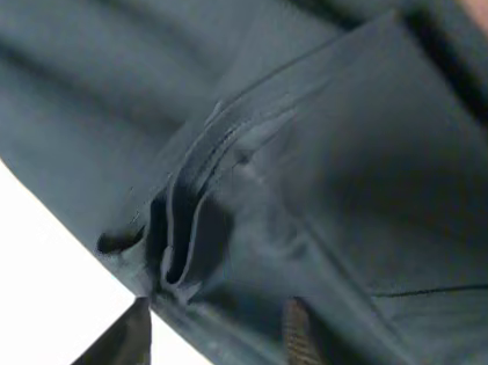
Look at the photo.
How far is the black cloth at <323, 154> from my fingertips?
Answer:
8.4 centimeters
